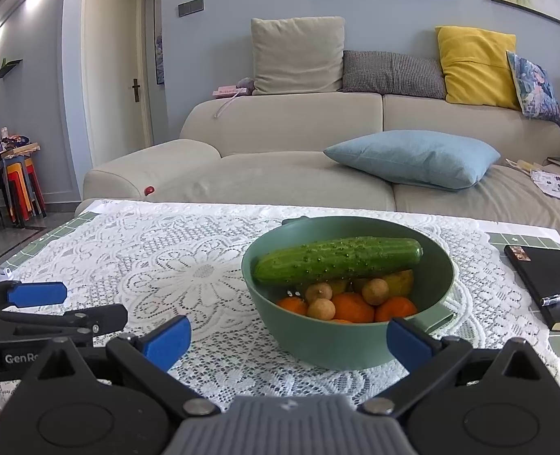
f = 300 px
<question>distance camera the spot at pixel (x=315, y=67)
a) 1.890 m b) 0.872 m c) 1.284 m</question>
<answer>c)</answer>
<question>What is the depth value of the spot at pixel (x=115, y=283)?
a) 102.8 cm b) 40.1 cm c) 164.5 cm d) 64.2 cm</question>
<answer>b)</answer>
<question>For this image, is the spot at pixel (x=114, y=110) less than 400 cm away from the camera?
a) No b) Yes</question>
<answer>b)</answer>
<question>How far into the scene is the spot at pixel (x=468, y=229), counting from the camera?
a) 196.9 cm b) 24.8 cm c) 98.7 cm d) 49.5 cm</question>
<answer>d)</answer>
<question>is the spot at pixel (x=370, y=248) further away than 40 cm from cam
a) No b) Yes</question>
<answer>a)</answer>
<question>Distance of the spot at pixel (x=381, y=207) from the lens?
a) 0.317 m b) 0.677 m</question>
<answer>b)</answer>
